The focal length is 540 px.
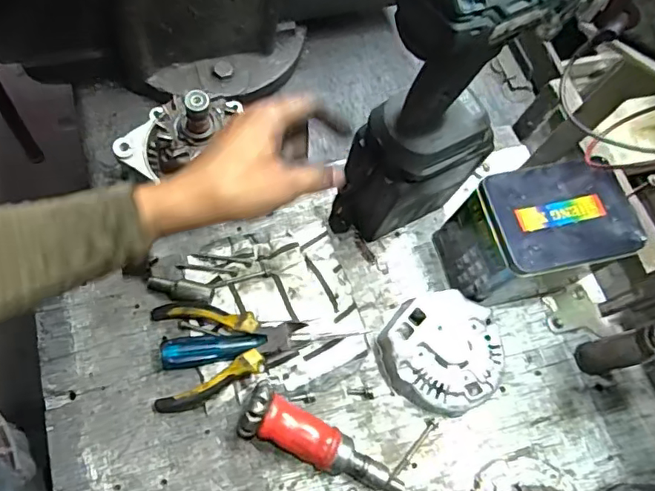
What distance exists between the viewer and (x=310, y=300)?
1.795 ft

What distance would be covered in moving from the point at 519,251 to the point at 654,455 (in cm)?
25.8

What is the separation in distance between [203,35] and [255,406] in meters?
0.405

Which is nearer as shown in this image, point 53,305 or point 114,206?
point 114,206

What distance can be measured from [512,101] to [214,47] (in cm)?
39.7

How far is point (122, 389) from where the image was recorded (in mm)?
496

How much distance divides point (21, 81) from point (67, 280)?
53.27 inches

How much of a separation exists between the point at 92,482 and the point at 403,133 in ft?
1.336

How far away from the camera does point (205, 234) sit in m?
0.569

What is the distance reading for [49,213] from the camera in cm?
35.6

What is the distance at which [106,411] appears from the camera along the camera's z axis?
0.486 meters

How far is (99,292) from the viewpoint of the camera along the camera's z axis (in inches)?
20.64

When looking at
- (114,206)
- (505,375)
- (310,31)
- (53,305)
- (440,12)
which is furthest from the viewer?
(310,31)

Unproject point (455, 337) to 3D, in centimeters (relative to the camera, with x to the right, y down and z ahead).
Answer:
(11.8, 8.6, 53.6)

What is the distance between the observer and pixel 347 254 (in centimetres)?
58.9

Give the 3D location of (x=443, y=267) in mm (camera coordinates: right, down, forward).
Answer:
(121, 23, 602)

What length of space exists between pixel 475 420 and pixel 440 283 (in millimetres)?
138

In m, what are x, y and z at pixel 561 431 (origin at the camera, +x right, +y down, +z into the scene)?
(0.220, 0.177, 0.558)

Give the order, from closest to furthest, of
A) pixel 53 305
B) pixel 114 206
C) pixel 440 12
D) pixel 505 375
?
pixel 440 12 → pixel 114 206 → pixel 53 305 → pixel 505 375

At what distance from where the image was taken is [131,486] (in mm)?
467

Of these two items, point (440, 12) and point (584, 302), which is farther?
point (584, 302)

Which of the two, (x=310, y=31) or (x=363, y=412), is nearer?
(x=363, y=412)

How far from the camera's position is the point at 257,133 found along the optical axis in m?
0.375
